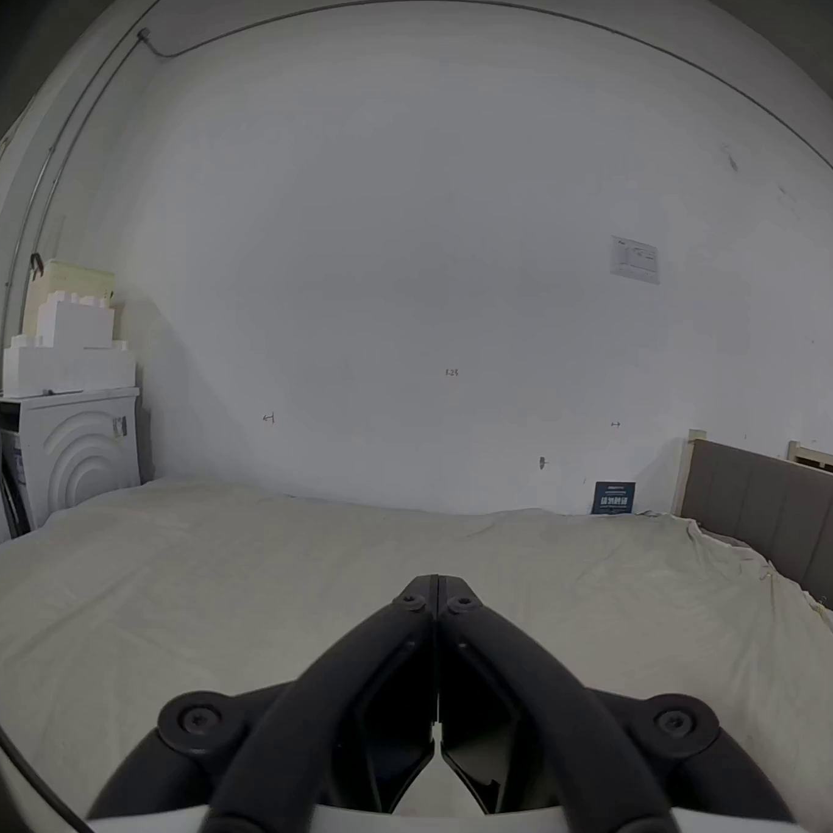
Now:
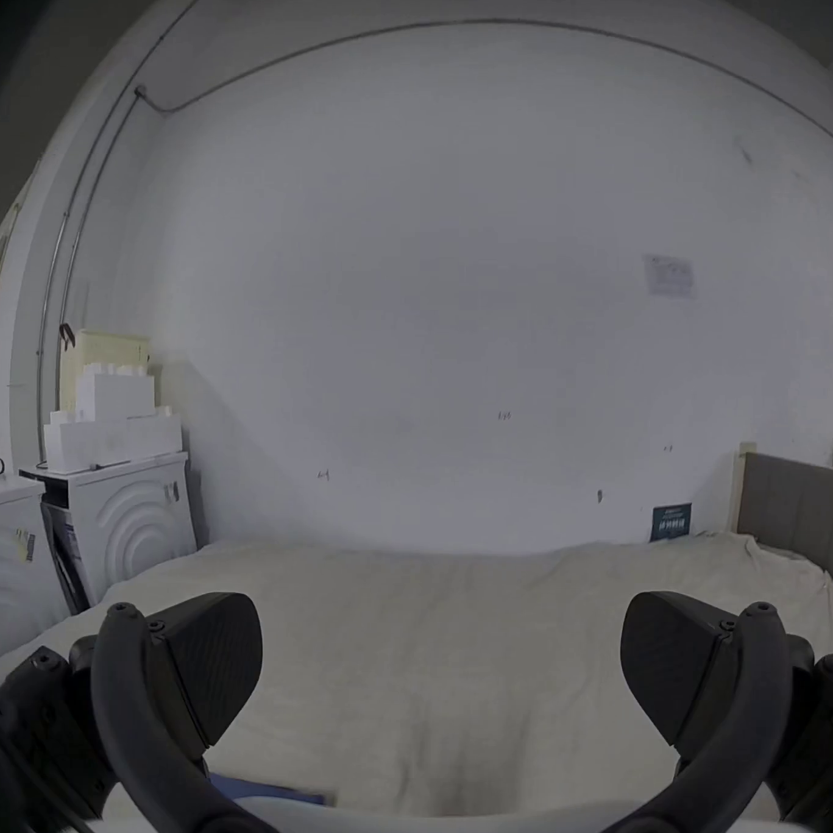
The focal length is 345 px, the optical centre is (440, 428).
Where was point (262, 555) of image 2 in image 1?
[200, 493]
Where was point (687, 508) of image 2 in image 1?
[630, 487]
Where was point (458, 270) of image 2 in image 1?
[424, 228]
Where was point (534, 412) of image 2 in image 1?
[483, 372]
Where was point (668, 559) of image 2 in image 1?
[609, 532]
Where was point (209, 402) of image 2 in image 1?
[166, 340]
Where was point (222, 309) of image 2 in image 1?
[190, 248]
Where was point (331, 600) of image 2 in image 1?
[259, 537]
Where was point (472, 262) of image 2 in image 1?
[438, 222]
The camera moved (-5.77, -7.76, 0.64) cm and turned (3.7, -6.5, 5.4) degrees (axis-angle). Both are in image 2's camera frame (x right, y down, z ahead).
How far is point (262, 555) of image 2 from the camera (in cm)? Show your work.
Match in image 1: (200, 493)
Lens distortion: too large to triangulate
Depth by eye ≈ 102.9 cm
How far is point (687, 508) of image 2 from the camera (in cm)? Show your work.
Match in image 1: (630, 487)
Lens distortion: too large to triangulate
Depth by eye ≈ 107.3 cm
